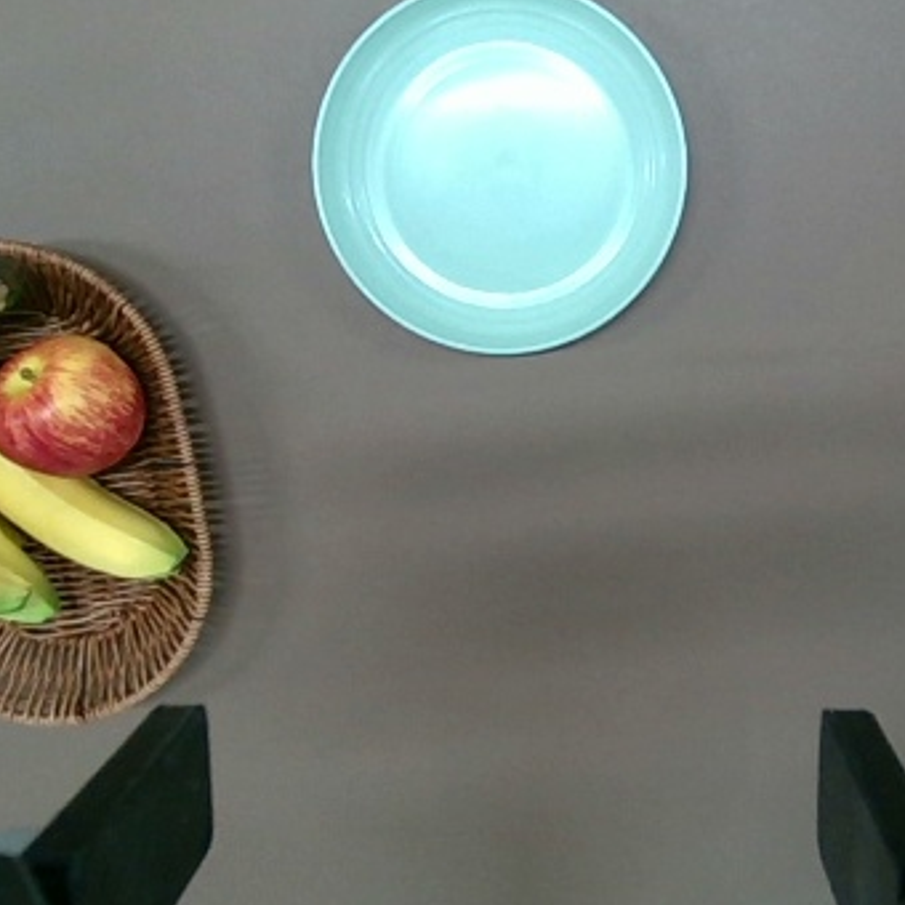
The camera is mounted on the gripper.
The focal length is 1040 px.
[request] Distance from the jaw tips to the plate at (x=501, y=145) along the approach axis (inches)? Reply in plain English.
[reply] Counting only the direction the gripper points, the plate at (x=501, y=145) is ahead of the jaw tips by 16.2 in.
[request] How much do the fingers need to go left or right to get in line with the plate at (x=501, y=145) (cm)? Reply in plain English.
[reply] Taken left-right from the claw, the plate at (x=501, y=145) is located 3.5 cm to the left.
